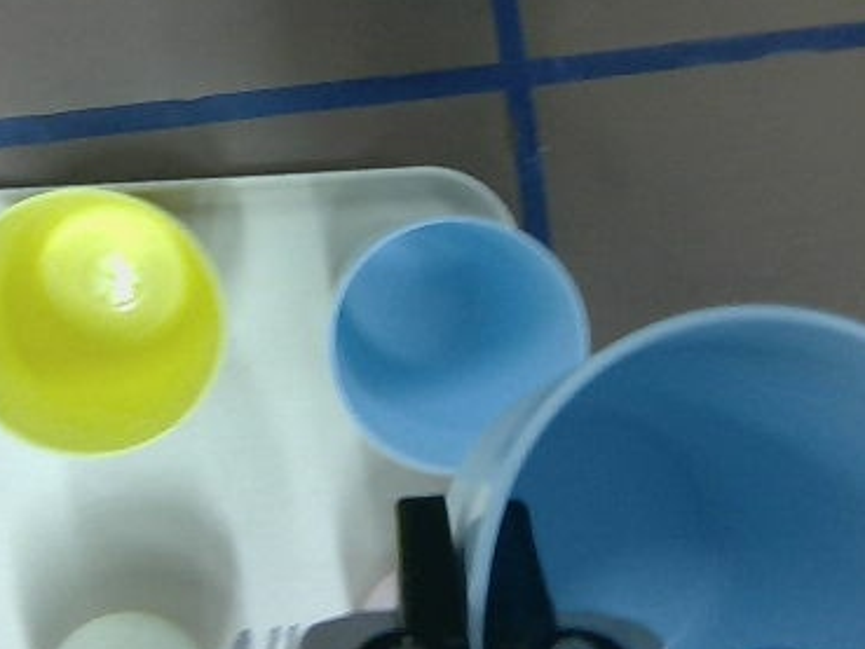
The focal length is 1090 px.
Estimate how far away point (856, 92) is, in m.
0.416
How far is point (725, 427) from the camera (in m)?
0.198
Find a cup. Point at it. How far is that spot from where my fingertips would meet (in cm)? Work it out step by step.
Where the fingertips would meet: pixel (458, 567), depth ~ 16.0 cm
Cup: pixel (83, 308), depth ~ 35.3 cm
Ahead = object depth - fingertip depth = 35.3 - 16.0 = 19.3 cm
Right of the fingertips ~ -10.7 cm
Down from the fingertips ~ -1.5 cm
Straight-line distance = sqrt(ahead**2 + right**2 + down**2) = sqrt(19.3**2 + (-10.7)**2 + (-1.5)**2) = 22.1 cm
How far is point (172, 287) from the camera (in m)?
0.357
